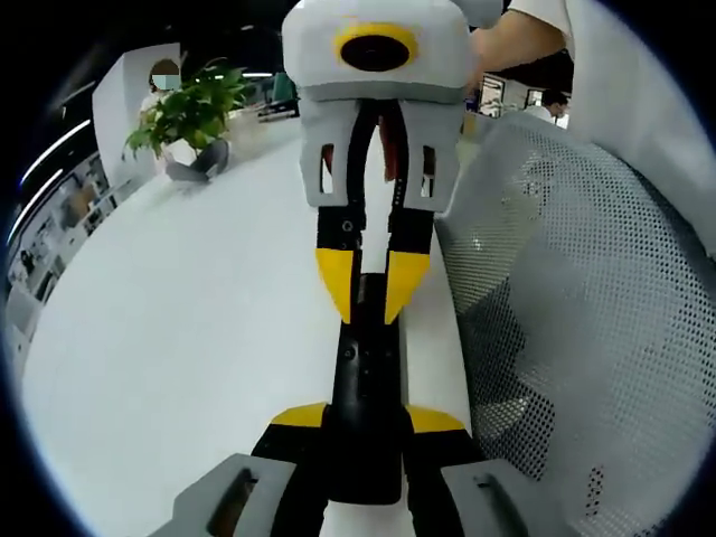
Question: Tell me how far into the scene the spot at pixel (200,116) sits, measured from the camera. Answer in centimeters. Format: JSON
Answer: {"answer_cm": 33.5}

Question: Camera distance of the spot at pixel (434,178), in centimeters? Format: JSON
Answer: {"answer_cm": 10.7}

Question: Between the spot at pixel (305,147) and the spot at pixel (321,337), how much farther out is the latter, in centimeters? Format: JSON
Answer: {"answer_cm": 5.5}

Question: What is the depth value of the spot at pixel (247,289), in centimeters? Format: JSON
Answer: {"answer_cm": 18.9}

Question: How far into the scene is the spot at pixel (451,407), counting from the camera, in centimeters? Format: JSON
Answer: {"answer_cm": 12.4}

